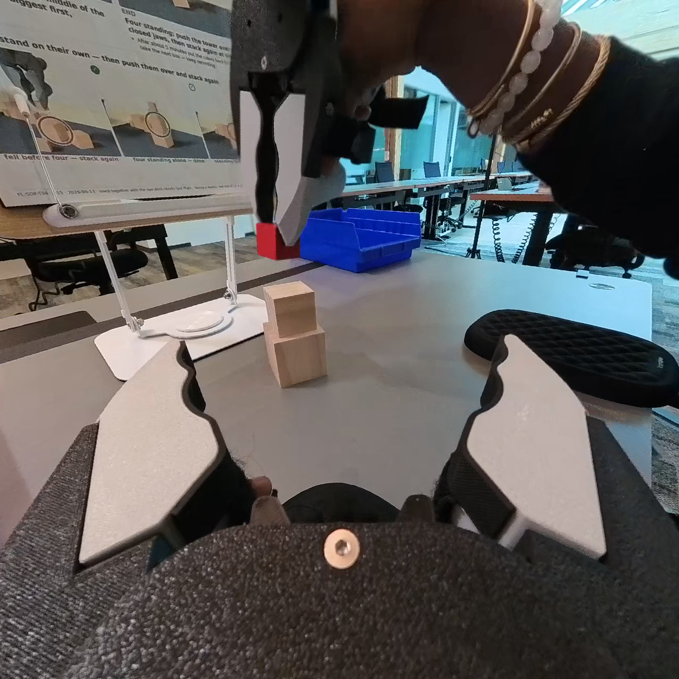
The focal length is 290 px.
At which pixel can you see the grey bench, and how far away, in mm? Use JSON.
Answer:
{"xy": [410, 335], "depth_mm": 380}

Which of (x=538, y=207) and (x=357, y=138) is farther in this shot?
(x=538, y=207)

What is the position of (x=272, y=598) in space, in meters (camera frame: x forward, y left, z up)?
(0.044, 0.010, -0.039)

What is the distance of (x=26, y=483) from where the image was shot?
0.677ft

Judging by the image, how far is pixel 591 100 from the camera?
7.22 inches

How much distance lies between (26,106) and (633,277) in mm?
3698

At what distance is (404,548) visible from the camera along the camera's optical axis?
0.160 ft

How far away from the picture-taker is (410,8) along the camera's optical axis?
0.174 m

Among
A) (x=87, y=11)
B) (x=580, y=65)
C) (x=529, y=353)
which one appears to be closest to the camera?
(x=529, y=353)

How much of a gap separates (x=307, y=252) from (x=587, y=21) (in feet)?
23.113

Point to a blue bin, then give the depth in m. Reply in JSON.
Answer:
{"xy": [356, 240], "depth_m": 0.586}

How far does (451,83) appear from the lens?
0.659ft

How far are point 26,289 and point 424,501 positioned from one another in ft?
13.802

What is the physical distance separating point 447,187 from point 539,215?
8.977 ft

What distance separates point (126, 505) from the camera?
61mm

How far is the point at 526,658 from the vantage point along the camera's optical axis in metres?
0.038

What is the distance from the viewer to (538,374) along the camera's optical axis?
0.092 m

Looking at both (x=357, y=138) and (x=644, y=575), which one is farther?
(x=357, y=138)

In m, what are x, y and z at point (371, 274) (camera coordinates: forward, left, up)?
(0.621, -0.069, 0.138)
